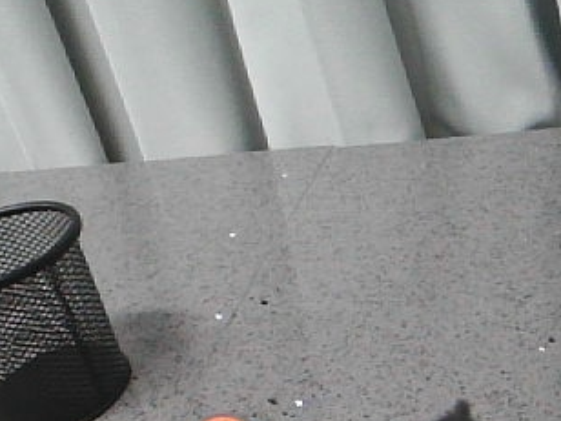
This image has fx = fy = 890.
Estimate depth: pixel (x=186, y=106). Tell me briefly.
The range from the camera to pixel (x=186, y=106) is 733 mm.

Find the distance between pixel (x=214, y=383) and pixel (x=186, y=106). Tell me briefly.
The distance of pixel (x=214, y=383) from pixel (x=186, y=106) is about 323 mm.

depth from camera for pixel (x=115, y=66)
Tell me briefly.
The distance from the camera to pixel (x=115, y=66) is 732 mm.

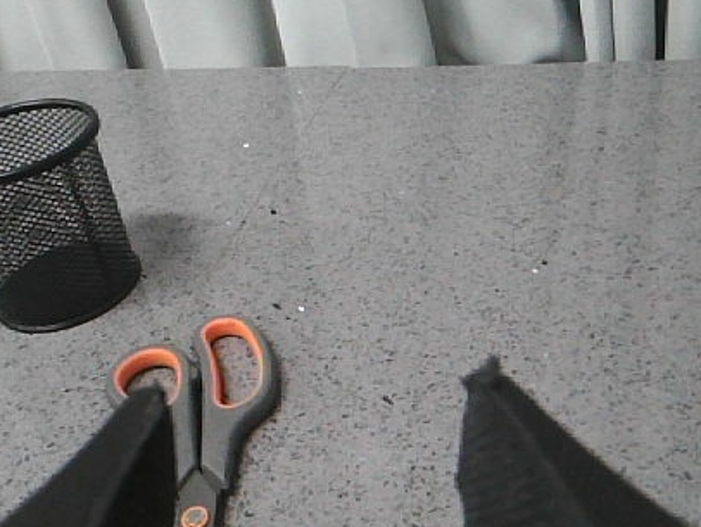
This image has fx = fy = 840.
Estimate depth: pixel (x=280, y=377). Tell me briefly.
The range from the camera to pixel (x=280, y=377) is 396 mm.

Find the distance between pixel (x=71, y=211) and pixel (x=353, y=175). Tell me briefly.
The distance of pixel (x=71, y=211) from pixel (x=353, y=175) is about 185 mm.

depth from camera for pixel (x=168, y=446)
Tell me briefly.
The distance from the camera to pixel (x=168, y=446) is 105 mm.

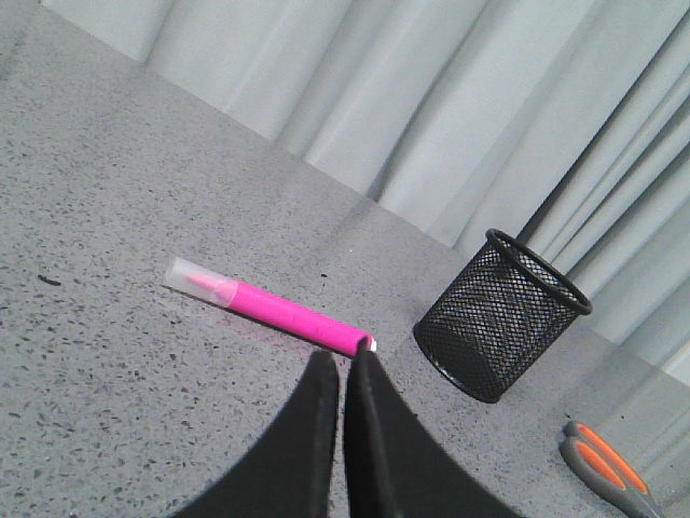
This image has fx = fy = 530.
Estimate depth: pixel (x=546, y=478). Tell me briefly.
The range from the camera to pixel (x=546, y=478) is 337 mm.

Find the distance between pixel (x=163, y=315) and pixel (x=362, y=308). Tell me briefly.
The distance of pixel (x=163, y=315) from pixel (x=362, y=308) is about 166 mm.

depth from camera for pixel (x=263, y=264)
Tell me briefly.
The distance from the camera to pixel (x=263, y=264) is 348 mm.

